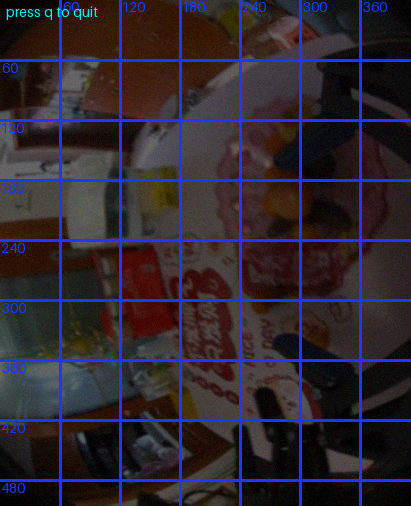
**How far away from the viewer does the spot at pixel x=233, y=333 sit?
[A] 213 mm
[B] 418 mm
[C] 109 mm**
B

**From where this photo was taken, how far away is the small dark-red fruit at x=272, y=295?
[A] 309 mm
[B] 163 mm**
A

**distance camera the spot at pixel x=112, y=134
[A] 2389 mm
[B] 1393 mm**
A

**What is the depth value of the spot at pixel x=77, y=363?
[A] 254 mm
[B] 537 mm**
B

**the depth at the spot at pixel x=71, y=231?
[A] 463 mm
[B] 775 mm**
A

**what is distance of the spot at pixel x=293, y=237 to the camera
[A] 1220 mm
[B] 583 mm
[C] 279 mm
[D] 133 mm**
C

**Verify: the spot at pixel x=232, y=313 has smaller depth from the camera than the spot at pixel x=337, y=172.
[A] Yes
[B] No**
B

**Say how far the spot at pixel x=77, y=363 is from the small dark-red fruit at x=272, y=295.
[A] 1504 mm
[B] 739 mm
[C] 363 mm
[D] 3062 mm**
B

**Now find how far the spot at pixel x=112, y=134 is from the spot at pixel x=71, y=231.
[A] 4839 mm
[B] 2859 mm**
B

